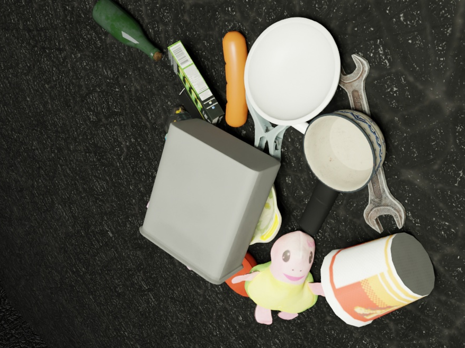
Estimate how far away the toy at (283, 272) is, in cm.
91.5
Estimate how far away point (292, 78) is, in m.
0.678
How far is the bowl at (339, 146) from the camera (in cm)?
68.1
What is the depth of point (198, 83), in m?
0.862
